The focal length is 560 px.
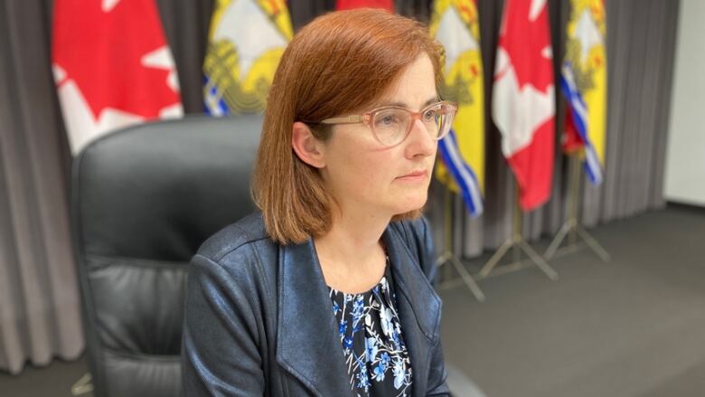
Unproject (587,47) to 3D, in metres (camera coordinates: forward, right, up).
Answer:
(3.32, 1.40, 0.90)

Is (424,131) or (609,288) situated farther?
(609,288)

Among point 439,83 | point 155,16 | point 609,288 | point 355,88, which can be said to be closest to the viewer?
point 355,88

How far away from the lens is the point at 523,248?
3850 millimetres

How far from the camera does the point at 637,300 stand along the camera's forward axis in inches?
122

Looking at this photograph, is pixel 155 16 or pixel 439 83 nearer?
pixel 439 83

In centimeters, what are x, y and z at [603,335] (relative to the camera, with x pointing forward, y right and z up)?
(273, 123, -67)

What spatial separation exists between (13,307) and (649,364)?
273cm

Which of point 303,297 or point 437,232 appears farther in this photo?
point 437,232

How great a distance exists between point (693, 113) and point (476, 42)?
282 centimetres

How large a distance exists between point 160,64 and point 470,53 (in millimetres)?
1586

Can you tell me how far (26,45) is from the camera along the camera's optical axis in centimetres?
217

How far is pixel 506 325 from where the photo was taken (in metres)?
2.86

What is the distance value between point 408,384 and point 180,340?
46 centimetres

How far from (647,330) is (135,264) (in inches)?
102

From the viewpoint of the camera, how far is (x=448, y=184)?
315 cm

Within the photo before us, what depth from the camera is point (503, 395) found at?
7.42ft

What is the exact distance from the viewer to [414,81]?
0.85 m

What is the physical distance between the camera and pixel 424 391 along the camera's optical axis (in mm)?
1080

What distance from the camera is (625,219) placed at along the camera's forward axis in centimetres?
465

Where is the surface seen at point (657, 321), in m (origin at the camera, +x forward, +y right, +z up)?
(2.86, 1.57, -0.63)

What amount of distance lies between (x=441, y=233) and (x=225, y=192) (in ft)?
8.30

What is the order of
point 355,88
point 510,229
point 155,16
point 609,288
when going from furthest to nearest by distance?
point 510,229, point 609,288, point 155,16, point 355,88
